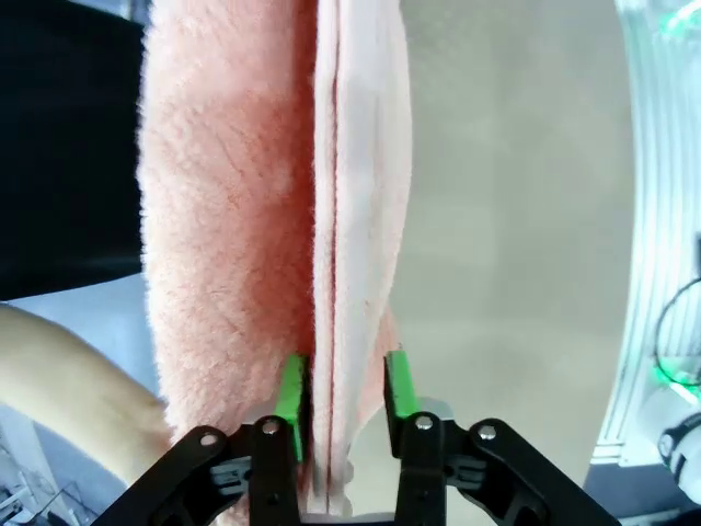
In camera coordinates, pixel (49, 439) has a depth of 231 cm.
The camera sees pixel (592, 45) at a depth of 40 cm.
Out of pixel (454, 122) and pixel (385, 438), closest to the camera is pixel (454, 122).
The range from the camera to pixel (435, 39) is 46 cm.
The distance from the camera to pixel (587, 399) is 48 cm.
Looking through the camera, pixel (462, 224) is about 49 cm away.
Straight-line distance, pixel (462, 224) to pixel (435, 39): 25 cm.
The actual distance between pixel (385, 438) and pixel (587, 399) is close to 31 cm.
